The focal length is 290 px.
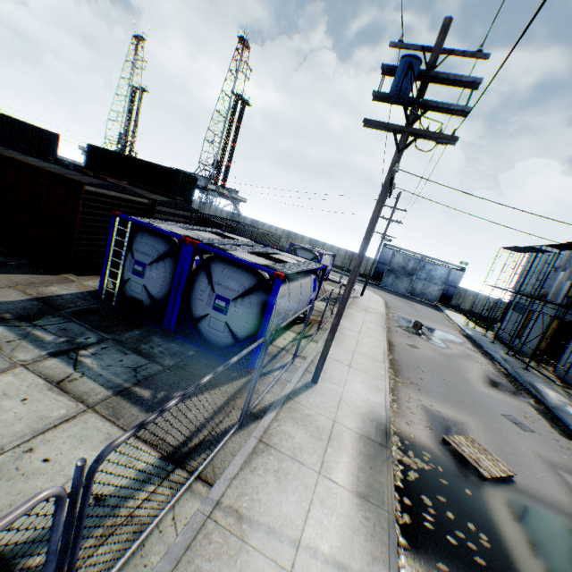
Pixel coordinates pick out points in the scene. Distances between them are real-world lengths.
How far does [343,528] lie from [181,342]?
6.15 metres

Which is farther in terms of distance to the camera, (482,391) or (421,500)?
(482,391)

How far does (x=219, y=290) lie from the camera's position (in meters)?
8.16

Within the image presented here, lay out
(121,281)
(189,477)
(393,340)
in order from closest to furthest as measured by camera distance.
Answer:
(189,477)
(121,281)
(393,340)

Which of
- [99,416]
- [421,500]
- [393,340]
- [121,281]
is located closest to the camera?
[99,416]

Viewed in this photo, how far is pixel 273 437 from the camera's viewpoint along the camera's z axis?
19.9 feet

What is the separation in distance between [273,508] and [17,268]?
11499 millimetres

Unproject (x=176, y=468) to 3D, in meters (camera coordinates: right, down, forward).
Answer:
(-1.80, 3.01, 4.71)

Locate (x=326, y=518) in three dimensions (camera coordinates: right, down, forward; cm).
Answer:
(67, 381, 468)

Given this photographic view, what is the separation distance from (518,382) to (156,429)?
1900cm

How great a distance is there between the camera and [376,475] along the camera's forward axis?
19.4 feet

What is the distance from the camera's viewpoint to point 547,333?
1855 cm

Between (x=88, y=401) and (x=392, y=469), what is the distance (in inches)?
252

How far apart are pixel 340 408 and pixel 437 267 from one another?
39.4 m

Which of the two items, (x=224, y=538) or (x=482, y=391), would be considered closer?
(x=224, y=538)

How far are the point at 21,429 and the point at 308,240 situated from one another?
43.9m

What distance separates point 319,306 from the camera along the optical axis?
1847cm

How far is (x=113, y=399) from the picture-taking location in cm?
570

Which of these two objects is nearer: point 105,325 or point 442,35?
point 442,35

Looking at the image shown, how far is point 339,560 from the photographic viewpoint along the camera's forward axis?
4121mm

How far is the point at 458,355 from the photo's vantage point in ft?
59.7

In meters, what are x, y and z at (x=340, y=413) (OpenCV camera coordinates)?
(1.45, 3.41, 7.67)

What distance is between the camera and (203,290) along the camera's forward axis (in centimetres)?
838
